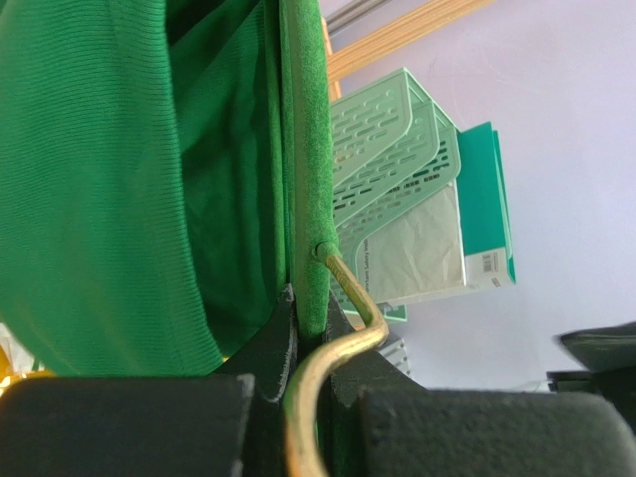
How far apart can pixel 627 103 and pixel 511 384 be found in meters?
0.526

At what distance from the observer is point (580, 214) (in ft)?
2.420

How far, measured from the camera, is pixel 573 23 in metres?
0.733

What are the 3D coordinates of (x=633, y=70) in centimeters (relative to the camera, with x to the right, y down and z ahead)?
(50.6, -27.0, 69.1)

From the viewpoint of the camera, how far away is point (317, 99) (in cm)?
9.6

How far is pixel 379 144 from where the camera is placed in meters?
0.510

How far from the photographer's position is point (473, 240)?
22.64 inches

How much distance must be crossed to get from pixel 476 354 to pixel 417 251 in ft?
1.146

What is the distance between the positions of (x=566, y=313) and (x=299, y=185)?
80.9 cm

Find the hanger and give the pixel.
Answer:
(307, 149)

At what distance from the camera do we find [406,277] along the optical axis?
0.622 metres

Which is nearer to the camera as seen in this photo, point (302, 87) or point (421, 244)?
point (302, 87)

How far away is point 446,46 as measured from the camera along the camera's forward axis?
848 millimetres

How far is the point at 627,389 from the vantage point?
0.258m

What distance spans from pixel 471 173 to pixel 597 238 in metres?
0.294

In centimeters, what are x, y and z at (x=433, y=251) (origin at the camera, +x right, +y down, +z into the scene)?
(16.1, 1.8, 60.2)

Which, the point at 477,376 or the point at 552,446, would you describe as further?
the point at 477,376
